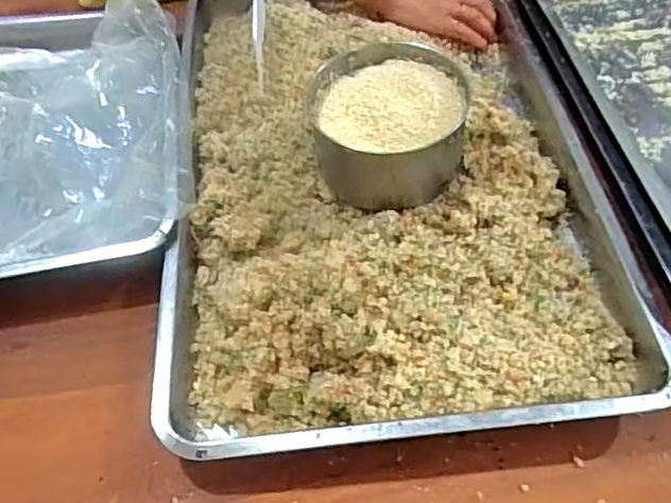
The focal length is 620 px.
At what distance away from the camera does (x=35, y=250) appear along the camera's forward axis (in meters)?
0.560

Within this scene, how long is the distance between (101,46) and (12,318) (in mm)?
306

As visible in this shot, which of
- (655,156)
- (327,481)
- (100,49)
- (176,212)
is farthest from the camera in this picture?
(100,49)

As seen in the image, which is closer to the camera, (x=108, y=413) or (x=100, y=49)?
(x=108, y=413)

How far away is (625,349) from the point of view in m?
0.498

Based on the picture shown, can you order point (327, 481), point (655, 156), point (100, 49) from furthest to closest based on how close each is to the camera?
point (100, 49)
point (655, 156)
point (327, 481)

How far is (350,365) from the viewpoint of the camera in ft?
1.579

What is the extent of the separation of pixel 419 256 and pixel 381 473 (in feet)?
0.565

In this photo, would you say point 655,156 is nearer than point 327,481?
No

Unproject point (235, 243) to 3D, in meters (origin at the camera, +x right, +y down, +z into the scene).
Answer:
(-0.088, -0.007, 0.544)

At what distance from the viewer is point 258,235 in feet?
1.804

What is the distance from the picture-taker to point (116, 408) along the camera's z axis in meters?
0.495

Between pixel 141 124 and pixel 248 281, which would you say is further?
pixel 141 124

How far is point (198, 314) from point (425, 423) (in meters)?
0.216

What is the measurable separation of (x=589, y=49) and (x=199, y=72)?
0.444 m

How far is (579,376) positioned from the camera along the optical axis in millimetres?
481

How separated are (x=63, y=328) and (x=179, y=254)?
12.2cm

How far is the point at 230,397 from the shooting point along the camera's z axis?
47.5 centimetres

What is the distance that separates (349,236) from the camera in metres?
0.541

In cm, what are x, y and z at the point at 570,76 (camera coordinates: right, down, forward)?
(24.5, -18.2, 64.6)

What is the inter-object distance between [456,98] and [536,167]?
12.2cm

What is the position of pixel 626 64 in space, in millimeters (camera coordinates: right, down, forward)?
(326, -210, 695)

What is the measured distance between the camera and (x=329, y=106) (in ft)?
1.832
